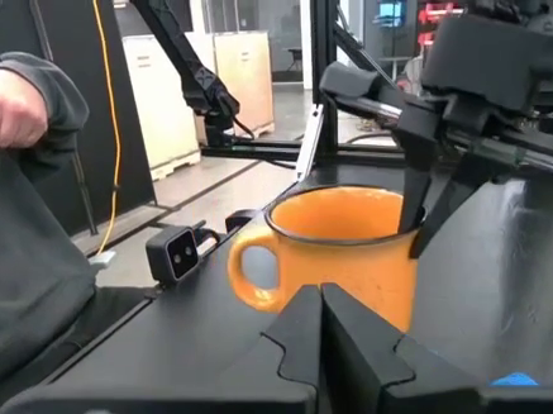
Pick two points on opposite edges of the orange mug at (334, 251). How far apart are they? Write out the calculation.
Physical size ≈ 12.5 cm
Edges: (237, 237), (417, 263)
Apparent size = sqrt((417 - 237)^2 + (263 - 237)^2) = 182 px
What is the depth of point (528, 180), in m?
0.595
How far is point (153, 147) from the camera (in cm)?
315.2
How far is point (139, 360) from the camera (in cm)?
31.9
